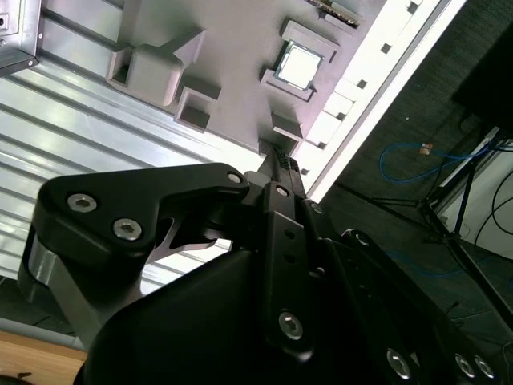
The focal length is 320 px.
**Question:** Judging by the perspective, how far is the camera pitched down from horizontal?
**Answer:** 55°

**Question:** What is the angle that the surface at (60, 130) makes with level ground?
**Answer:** 0°

